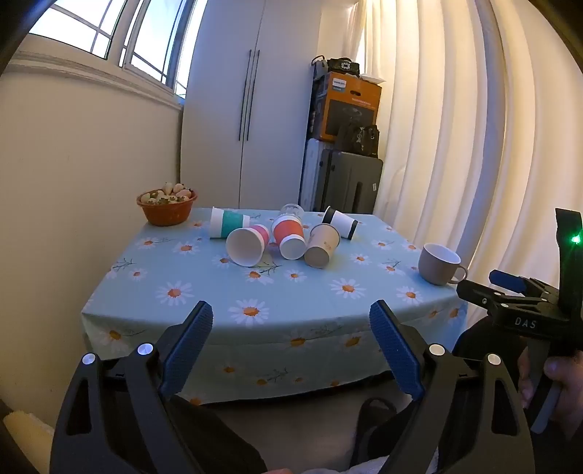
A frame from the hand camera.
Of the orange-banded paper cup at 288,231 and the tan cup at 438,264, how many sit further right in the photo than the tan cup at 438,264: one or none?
none
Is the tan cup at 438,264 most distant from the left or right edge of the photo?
left
